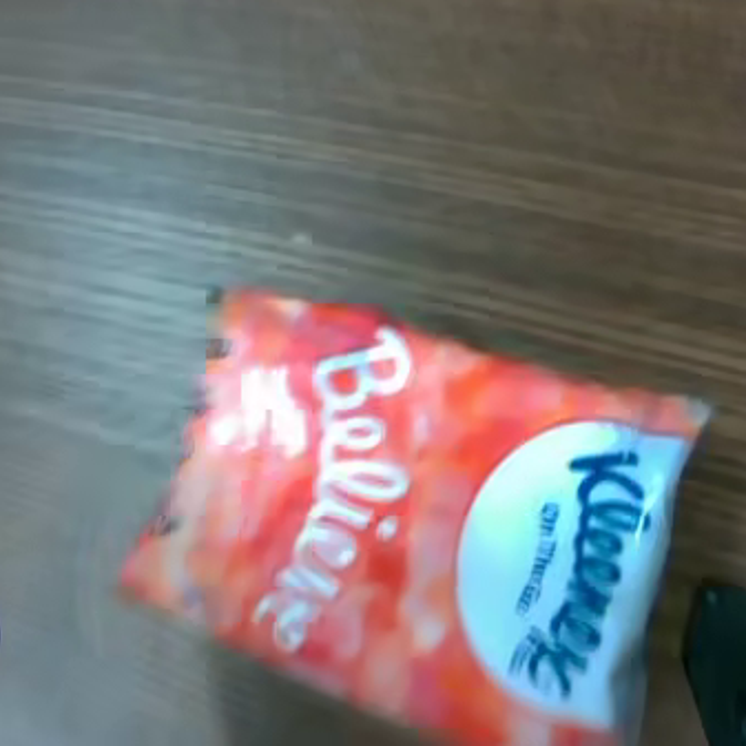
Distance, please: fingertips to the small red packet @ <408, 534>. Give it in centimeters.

1.4 cm.

